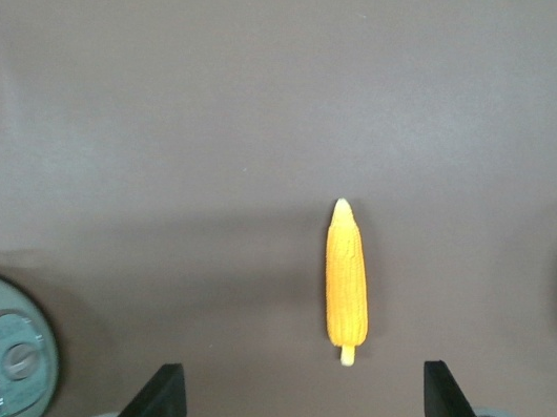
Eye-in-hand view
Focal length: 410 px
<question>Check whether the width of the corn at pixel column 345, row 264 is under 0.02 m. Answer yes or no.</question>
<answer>No.</answer>
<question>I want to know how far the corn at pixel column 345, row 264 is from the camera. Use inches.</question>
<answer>~19.1 in.</answer>
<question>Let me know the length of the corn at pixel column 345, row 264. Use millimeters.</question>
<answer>~210 mm.</answer>
